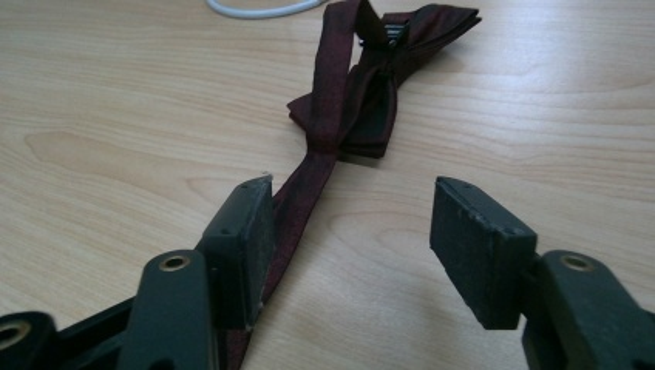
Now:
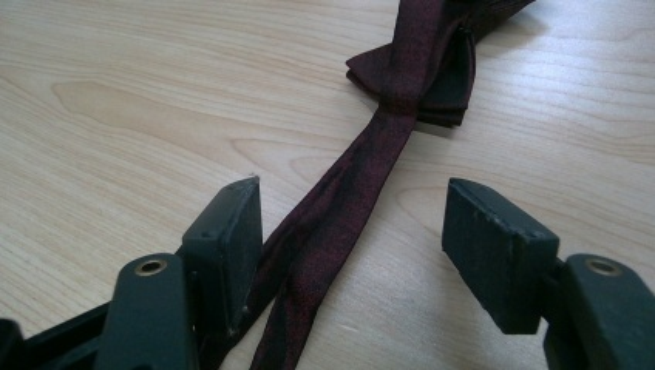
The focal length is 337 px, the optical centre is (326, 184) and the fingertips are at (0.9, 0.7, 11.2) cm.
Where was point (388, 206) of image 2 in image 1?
[320, 231]
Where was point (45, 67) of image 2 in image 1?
[19, 119]
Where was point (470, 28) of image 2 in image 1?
[390, 71]
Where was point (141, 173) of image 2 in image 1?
[105, 214]
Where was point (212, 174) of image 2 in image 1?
[169, 212]
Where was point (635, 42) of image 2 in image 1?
[533, 76]
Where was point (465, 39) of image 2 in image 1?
[387, 81]
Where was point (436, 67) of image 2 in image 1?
[357, 108]
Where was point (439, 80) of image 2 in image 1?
[366, 117]
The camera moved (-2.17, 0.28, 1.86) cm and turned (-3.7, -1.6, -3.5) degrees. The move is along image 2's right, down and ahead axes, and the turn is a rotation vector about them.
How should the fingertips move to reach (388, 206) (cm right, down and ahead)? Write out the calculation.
Match in image 1: (320, 231)
Lens distortion: small
Without the rotation = (320, 231) rotated by (3.7, 1.6, 3.5) degrees = (327, 209)
Parallax in x = 327 − 388 = -61 px
Pixels from centre = 327 − 326 = 1 px
Depth = (focal length × move right − pixels from centre × move ahead) ÷ parallax = (337 × (-2.17) − 1 × 1.86) ÷ (-61) = (-731.29 − 1.86) ÷ (-61) = -733.15 ÷ (-61) = 12.0 cm
Right of the camera = (x − centre x) × depth ÷ focal length = (388 − 326) × 12.0 ÷ 337 = 2.2 cm
Down from the camera = (y − centre y) × depth ÷ focal length = (206 − 184) × 12.0 ÷ 337 = 0.8 cm
Offset = (right, down, depth) − fingertips = (2.2, 0.8, 12.0) − (0.9, 0.7, 11.2) = (1.3, 0.1, 0.8) cm
If I closed now, would that point be between the fingertips? maybe
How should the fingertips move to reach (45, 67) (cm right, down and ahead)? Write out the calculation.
Match in image 1: (19, 119)
Lens distortion: small, but the point shifts too little to triangulate reliably
Depth by eye ≈ 20.3 cm
Right of the camera ≈ -17.1 cm
Down from the camera ≈ -7.2 cm
Offset = (right, down, depth) − fingertips = (-17.1, -7.2, 20.3) − (0.9, 0.7, 11.2) = (-18.0, -7.9, 9.1) cm
If I closed now, would that point be between the fingertips? no
